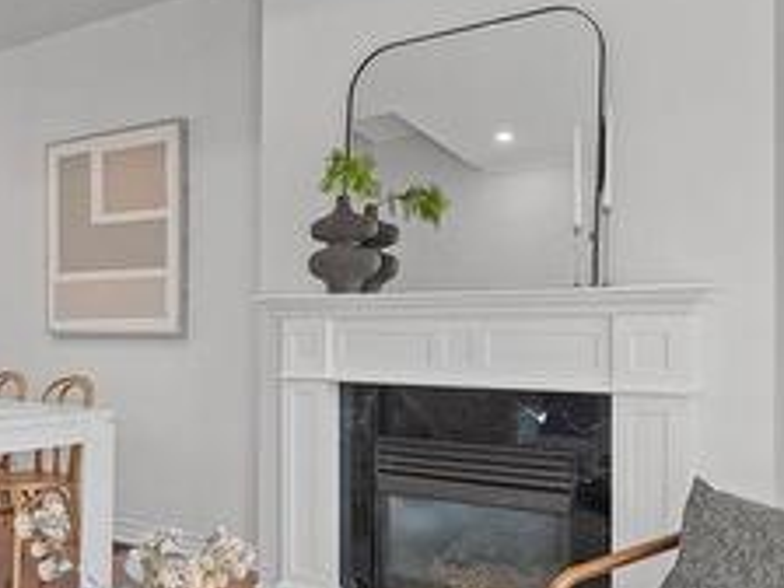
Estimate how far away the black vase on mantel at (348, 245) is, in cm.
339.5
